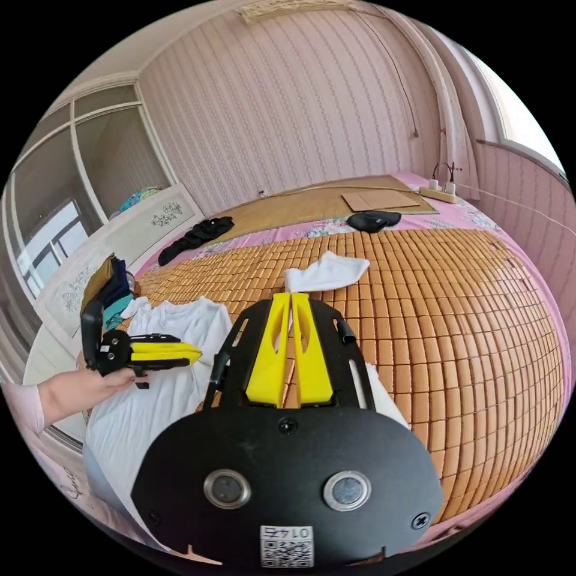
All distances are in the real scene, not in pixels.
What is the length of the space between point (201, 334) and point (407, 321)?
44.9cm

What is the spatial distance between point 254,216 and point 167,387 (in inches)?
42.16

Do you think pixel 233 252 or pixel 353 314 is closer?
pixel 353 314

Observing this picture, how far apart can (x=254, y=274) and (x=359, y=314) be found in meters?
0.339

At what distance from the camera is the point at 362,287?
351 millimetres

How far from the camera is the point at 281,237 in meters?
0.667

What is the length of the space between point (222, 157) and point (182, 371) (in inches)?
76.15

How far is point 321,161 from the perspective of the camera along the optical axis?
1219 mm

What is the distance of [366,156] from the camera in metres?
1.085

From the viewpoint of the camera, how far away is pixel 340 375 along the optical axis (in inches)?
2.53

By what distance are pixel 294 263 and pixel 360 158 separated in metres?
1.392

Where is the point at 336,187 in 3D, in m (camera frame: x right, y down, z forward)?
(0.349, -0.786, 1.073)

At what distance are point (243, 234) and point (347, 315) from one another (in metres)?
0.743

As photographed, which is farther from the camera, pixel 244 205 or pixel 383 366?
pixel 244 205

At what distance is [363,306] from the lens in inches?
12.42

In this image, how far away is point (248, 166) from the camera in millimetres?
1377

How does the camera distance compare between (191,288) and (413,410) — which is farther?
(191,288)

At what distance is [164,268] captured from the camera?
92.2 cm

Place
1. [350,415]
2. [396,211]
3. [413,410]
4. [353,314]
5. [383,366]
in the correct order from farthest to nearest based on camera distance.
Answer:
1. [396,211]
2. [353,314]
3. [383,366]
4. [413,410]
5. [350,415]

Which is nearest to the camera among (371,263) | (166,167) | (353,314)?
(353,314)

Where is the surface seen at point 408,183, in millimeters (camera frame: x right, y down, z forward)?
(817, -758, 831)

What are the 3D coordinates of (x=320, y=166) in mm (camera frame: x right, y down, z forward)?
(282, -1156, 1260)

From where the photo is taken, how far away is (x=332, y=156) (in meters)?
1.168
